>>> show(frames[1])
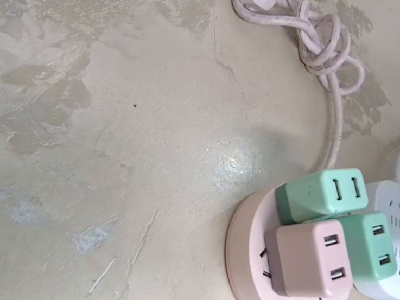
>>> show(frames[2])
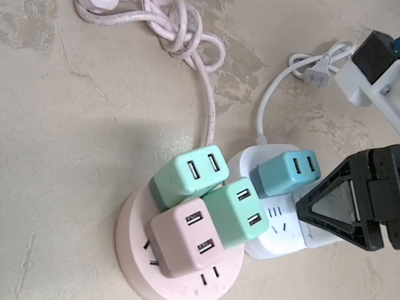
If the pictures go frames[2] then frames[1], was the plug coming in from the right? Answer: no
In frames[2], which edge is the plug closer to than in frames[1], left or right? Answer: left
